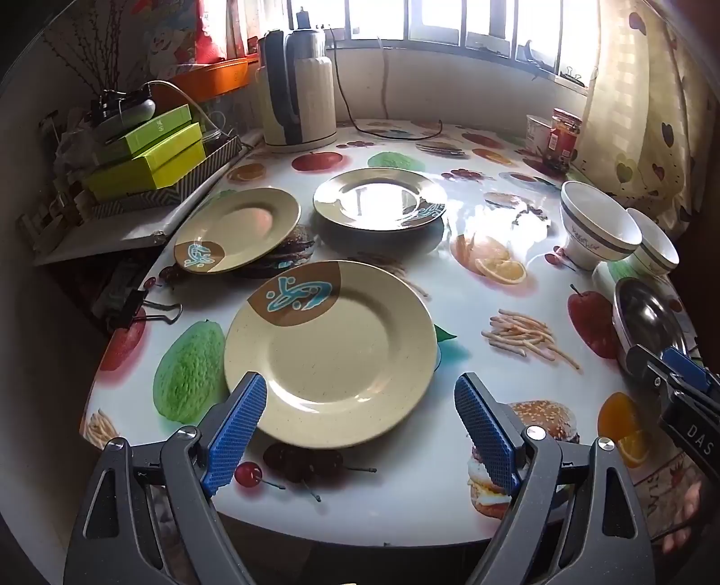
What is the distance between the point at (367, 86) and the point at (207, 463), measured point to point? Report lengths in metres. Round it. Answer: 0.75
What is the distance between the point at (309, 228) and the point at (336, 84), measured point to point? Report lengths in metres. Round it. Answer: 0.53
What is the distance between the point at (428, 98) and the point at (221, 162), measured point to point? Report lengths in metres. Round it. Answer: 0.51
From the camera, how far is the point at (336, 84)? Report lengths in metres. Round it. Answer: 0.53
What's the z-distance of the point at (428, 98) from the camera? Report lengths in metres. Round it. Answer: 0.54
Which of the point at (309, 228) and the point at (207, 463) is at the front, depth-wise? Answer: point at (207, 463)
